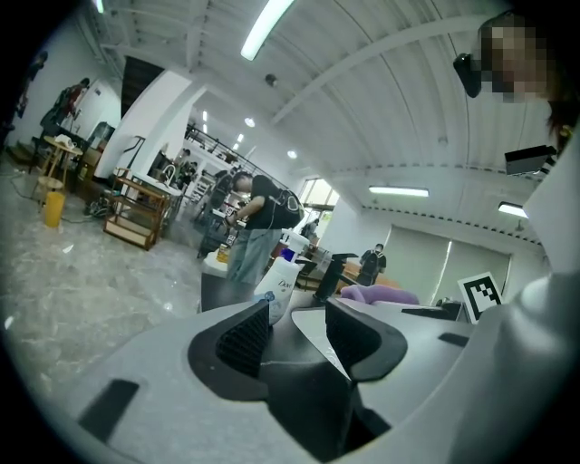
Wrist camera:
Which has the larger depth value, the point at [392, 220] or the point at [277, 288]?
The point at [392, 220].
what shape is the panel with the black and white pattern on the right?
It's a flat, roughly square panel, seen tilted.
What's the z-distance of the point at [362, 251] from the camera? Report lengths in feet. A rough figure will do.
13 feet.
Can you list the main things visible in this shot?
I can see gripper jaws, a white bottle, a purple cloth, a black-and-white marker, several people, a wooden cart and ceiling lights.
Estimate the distance between the camera and the point at [382, 228]. Report lengths in feet. A rough figure will do.
13 feet.
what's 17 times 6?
102
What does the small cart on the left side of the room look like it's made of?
Its frame looks like brown wood.
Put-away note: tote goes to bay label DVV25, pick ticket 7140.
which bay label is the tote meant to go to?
DVV25
